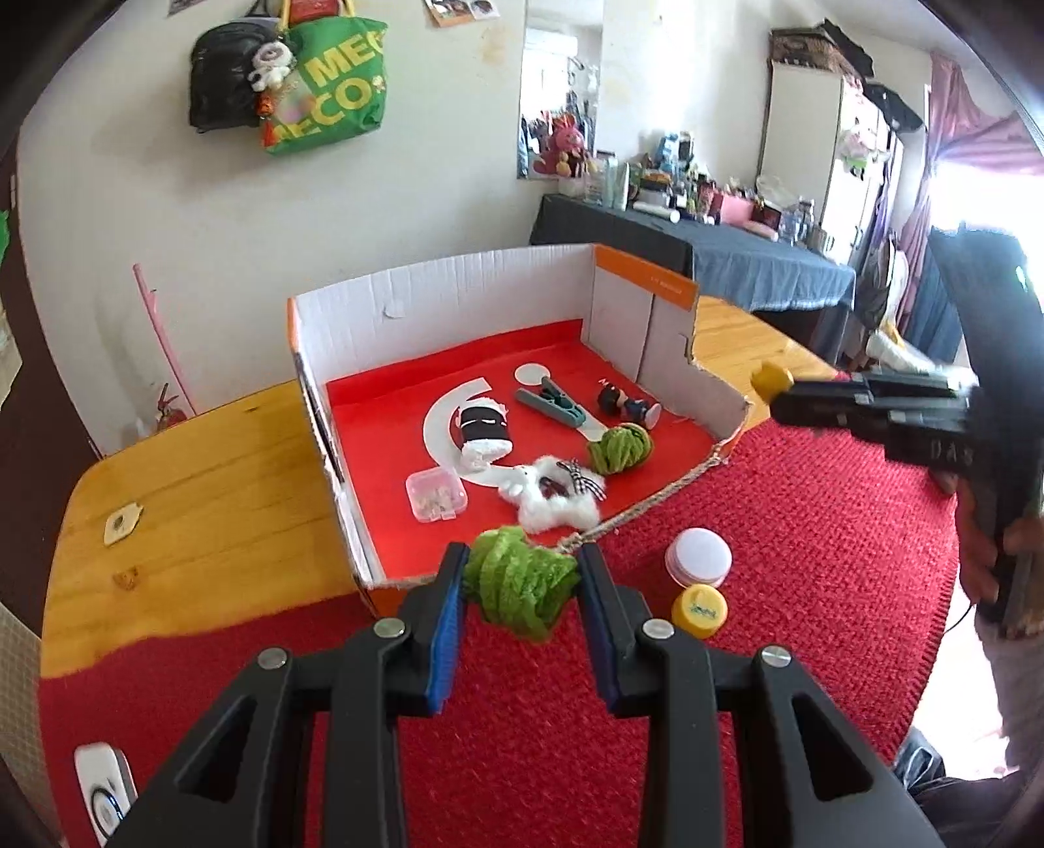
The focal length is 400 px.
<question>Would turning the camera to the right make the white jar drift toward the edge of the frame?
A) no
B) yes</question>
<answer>A</answer>
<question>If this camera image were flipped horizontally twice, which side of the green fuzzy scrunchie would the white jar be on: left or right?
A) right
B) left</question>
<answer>A</answer>
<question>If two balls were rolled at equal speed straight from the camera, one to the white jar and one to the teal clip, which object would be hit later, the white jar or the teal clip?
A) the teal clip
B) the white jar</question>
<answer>A</answer>
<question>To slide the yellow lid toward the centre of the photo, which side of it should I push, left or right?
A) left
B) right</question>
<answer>B</answer>
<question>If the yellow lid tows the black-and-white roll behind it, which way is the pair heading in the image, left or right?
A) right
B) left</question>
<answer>A</answer>
